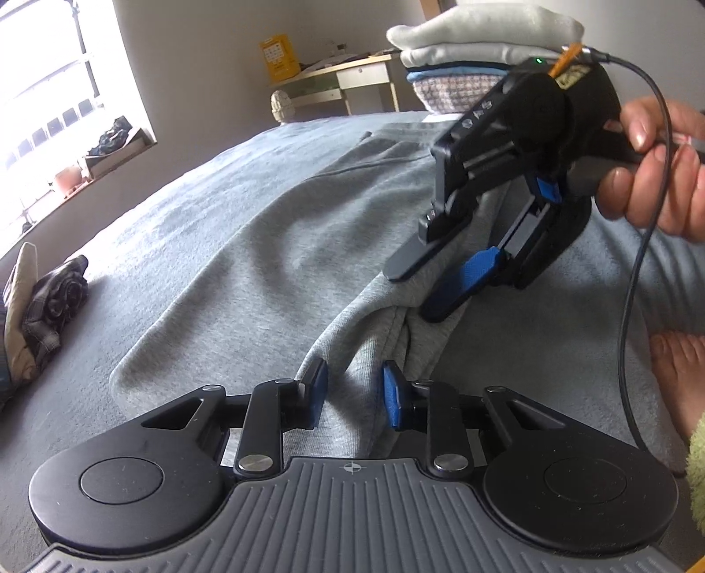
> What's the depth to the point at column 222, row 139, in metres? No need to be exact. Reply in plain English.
The camera is 1.49 m from the point at column 222, row 139.
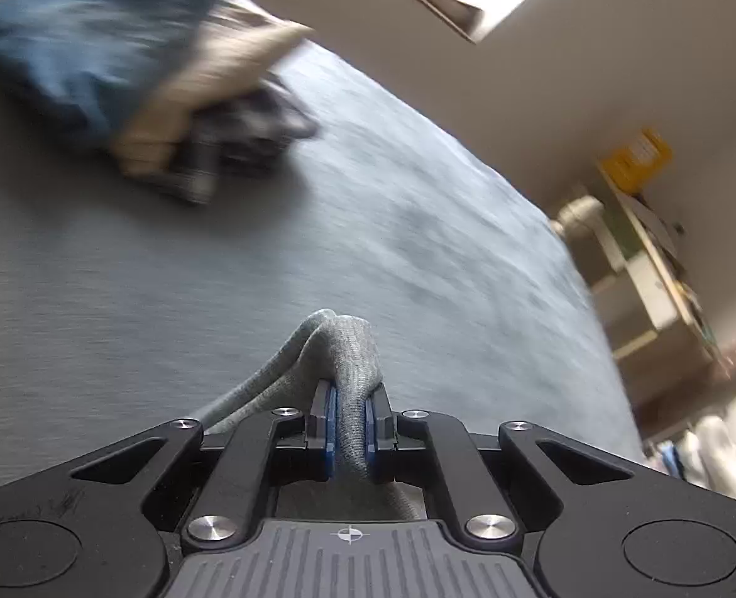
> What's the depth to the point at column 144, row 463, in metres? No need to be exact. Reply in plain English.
The camera is 0.08 m from the point at column 144, row 463.
